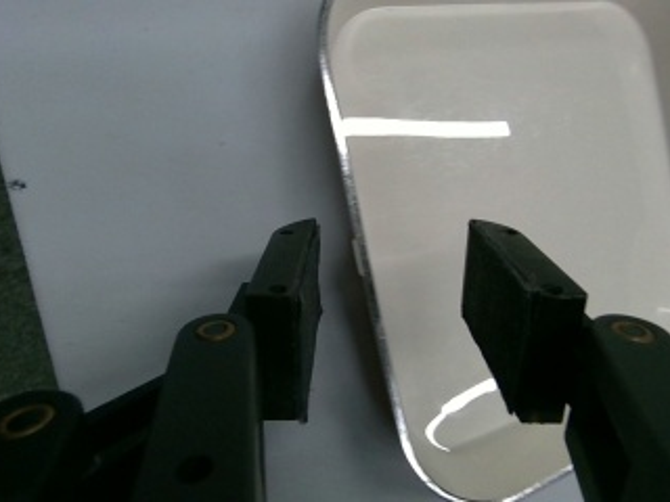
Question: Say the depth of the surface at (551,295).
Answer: 2.8 in.

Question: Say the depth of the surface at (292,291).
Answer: 2.9 in.

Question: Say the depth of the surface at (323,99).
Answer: 5.0 in.

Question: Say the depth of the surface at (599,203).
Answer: 6.2 in.

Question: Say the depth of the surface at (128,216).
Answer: 4.3 in.

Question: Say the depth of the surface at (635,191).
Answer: 6.5 in.

